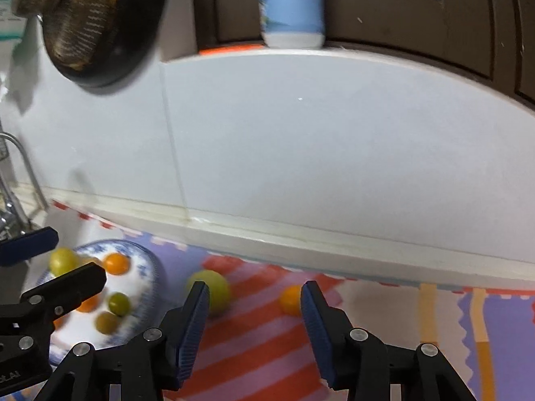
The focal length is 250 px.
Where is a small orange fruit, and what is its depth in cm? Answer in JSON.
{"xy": [289, 299], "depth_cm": 24.3}
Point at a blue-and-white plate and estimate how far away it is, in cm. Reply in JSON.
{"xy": [147, 277], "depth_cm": 28.9}
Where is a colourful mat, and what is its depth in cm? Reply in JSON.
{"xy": [251, 367], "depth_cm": 20.8}
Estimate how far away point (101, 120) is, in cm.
27.8
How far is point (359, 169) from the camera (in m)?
0.22
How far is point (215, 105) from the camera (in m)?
0.23
